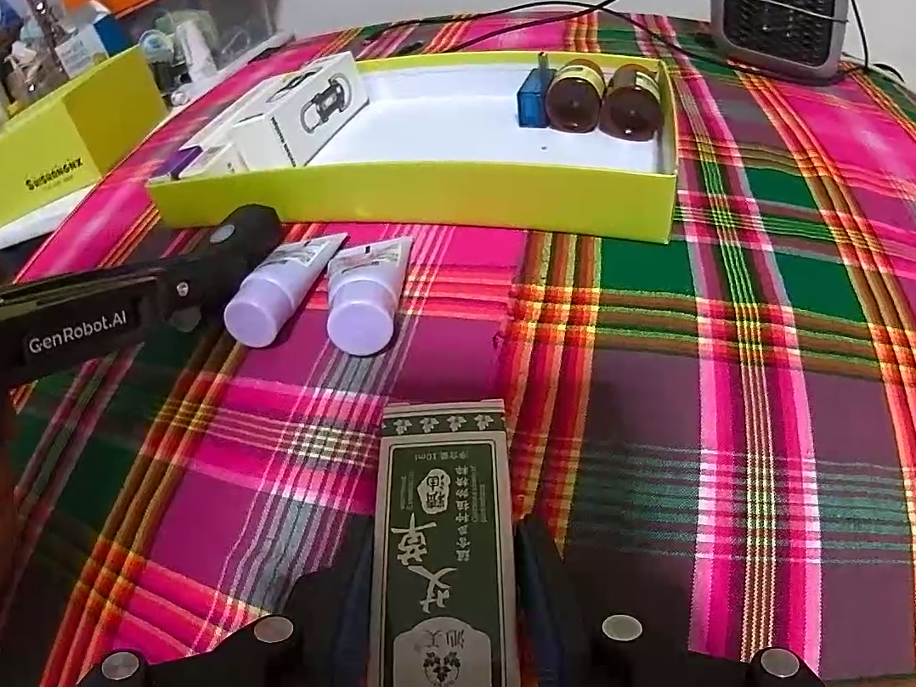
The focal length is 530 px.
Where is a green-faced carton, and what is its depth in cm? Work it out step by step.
Position in the image: (445, 564)
Edges: (373, 558), (513, 555)
Apparent span = sqrt((513 - 373)**2 + (558 - 555)**2) = 140 px
Physical span ~ 2.9 cm
Depth = focal length * physical span / apparent span = 530 * 2.9 / 140 = 11.0 cm
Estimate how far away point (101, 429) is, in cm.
19.0
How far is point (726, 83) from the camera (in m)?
0.301
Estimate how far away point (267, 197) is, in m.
0.236
